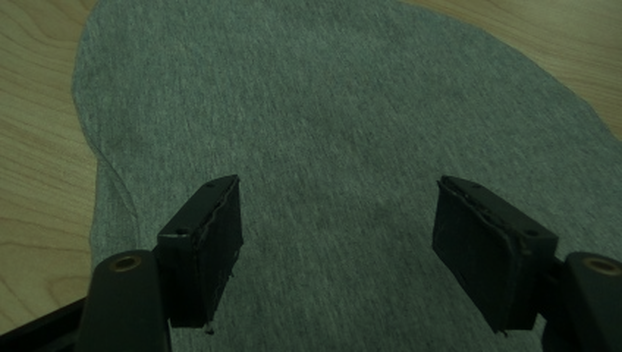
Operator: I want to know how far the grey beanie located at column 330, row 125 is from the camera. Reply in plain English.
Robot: Maybe 5.5 in.
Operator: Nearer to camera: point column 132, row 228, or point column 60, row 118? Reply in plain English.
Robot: Point column 132, row 228 is nearer the lens.
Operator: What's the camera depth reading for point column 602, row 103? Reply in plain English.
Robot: It's 6.1 in away.
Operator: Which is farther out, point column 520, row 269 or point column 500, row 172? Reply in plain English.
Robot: Point column 500, row 172 is deeper.
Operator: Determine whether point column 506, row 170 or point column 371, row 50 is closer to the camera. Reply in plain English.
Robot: Point column 506, row 170.
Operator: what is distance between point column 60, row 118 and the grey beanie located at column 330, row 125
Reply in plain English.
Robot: Around 4.7 in, point to point.
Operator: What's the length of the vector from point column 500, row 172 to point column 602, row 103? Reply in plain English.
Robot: Straight line: 3.0 in.
